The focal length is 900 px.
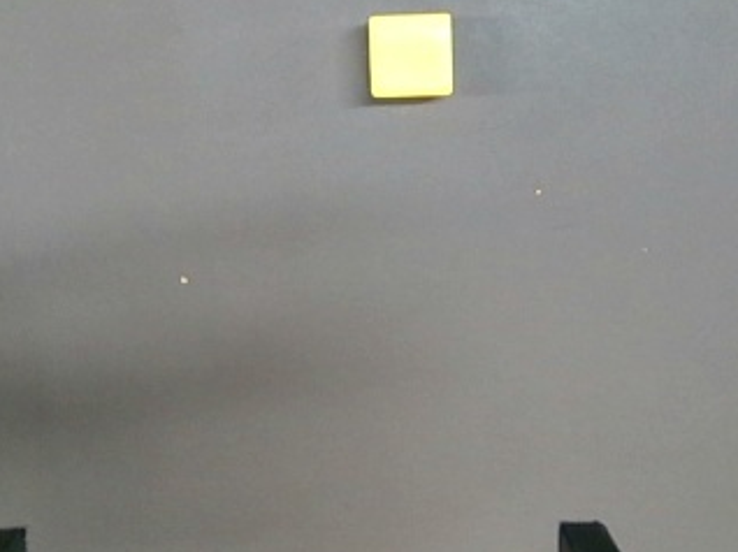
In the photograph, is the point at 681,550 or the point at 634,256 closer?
the point at 634,256

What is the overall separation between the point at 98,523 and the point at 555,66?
451 mm

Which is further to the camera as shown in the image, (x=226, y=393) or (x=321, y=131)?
(x=226, y=393)

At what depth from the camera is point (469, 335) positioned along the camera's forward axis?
619mm

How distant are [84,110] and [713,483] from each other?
503mm

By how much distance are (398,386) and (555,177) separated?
178 millimetres

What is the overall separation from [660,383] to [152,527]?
37.1 cm

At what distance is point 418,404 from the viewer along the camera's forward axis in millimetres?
630

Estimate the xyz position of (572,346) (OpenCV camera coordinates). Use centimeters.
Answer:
(13.8, 4.8, 62.0)

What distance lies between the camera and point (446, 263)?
0.609m

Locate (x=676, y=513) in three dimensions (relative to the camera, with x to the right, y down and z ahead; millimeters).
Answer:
(216, 166, 645)

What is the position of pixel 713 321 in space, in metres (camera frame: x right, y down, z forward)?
(0.233, 0.030, 0.615)

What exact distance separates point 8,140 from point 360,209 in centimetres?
24.2

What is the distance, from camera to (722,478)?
63.9cm

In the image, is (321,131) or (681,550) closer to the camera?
(321,131)

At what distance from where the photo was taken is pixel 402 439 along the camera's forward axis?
63.5cm

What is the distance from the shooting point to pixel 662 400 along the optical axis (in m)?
0.627

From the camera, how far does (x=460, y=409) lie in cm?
63.0

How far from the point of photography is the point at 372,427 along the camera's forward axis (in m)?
0.634

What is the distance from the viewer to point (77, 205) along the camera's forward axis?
60.3 cm

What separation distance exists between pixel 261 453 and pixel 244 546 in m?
0.072
